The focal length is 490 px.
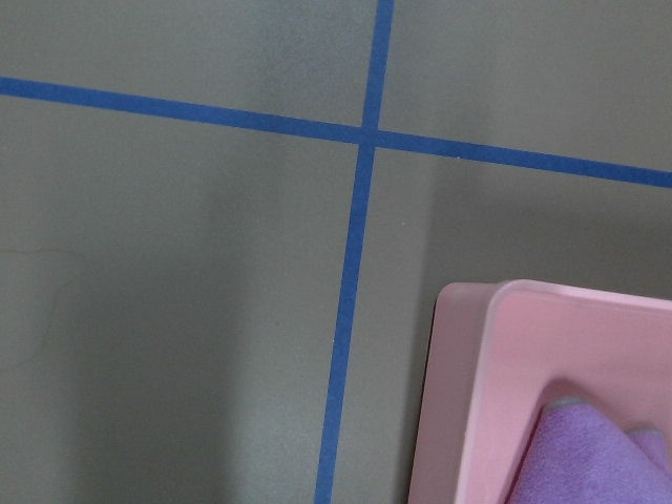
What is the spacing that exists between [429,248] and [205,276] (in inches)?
5.36

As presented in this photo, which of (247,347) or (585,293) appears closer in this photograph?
(585,293)

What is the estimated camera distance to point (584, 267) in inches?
11.98

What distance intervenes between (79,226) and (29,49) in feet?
0.34

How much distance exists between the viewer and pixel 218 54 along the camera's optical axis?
0.28 meters

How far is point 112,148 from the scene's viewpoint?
28.2cm

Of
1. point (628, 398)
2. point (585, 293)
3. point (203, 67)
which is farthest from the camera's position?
point (628, 398)

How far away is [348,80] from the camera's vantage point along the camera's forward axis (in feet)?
0.95

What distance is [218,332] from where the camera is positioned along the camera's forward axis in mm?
288

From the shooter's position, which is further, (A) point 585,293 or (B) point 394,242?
(B) point 394,242

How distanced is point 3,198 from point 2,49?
85 millimetres

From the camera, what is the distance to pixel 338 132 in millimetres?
291

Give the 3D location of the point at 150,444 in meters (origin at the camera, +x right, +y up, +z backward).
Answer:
(-0.110, -0.115, -0.287)

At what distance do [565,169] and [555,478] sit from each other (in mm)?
182

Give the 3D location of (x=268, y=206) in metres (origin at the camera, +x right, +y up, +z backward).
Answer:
(-0.041, 0.026, -0.289)

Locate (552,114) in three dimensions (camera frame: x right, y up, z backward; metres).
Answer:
(0.133, 0.084, -0.300)

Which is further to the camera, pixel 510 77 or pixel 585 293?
pixel 510 77

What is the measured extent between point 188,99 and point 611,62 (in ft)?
0.86

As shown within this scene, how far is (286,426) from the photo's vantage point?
0.29m

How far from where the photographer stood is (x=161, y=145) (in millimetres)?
284

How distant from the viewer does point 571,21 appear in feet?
0.98

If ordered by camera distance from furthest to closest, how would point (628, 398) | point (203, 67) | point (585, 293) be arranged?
1. point (628, 398)
2. point (203, 67)
3. point (585, 293)
